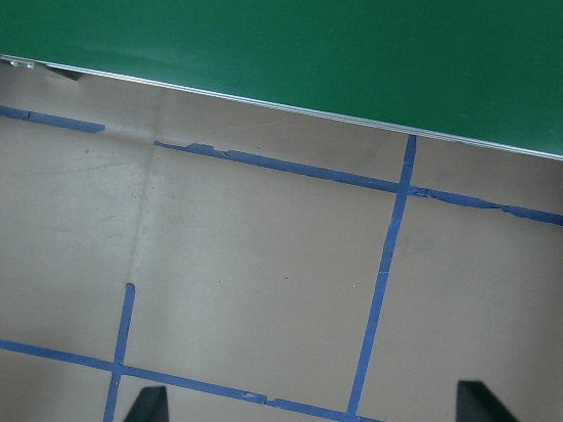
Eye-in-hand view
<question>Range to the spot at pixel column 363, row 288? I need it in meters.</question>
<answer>The spot at pixel column 363, row 288 sits about 0.475 m away.</answer>
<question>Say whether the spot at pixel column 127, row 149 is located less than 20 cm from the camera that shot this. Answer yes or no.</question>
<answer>No.</answer>
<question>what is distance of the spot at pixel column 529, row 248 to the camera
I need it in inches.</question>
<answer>It's about 18.4 in away.</answer>
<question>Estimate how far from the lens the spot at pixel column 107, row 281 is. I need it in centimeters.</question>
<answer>Roughly 48.3 cm.</answer>
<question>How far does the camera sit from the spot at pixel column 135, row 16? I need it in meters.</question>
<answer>Around 0.395 m.</answer>
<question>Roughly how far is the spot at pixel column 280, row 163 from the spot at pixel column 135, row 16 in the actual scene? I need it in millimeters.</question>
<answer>~182 mm</answer>
